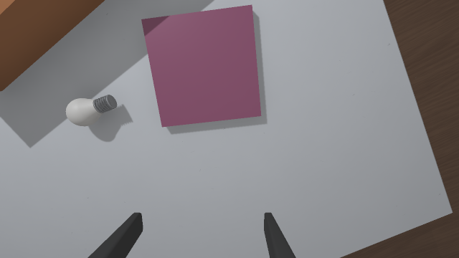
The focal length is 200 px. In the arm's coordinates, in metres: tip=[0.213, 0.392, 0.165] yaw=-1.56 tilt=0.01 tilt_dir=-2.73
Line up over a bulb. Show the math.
Bulb: pixel (89, 109)
Going straight down, the gripper lands at: (217, 152)
Gap right in the picture ~ -0.113 m
Gap up in the picture ~ 0.048 m
Picture right, in the arm's axes = (cos(yaw), sin(yaw)) = (cos(-1.56), sin(-1.56)) = (0.011, -1.000)
Picture up, in the arm's axes = (-sin(yaw), cos(yaw)) = (1.000, 0.011)
Move = gap right * picture right + gap up * picture up = -0.113 * (0.011, -1.000) + 0.048 * (1.000, 0.011) = (0.047, 0.114) m
Target = tip + move = (0.213, 0.392) + (0.047, 0.114) = (0.260, 0.506) m
Distance to move = sqrt(0.047**2 + 0.114**2) = 0.123 m
Lined up before moving (within 0.02 m)? 0.123 >= 0.02, so no
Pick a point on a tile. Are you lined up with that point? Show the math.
Tile: pixel (203, 65)
Going straight down, the gripper lands at: (217, 152)
Gap right in the picture ~ -0.010 m
Gap up in the picture ~ 0.087 m
Picture right, in the arm's axes = (cos(yaw), sin(yaw)) = (cos(-1.56), sin(-1.56)) = (0.011, -1.000)
Picture up, in the arm's axes = (-sin(yaw), cos(yaw)) = (1.000, 0.011)
Move = gap right * picture right + gap up * picture up = -0.010 * (0.011, -1.000) + 0.087 * (1.000, 0.011) = (0.087, 0.011) m
Target = tip + move = (0.213, 0.392) + (0.087, 0.011) = (0.300, 0.403) m
Distance to move = sqrt(0.087**2 + 0.011**2) = 0.088 m
Lined up (within 0.02 m)? 0.088 >= 0.02, so no
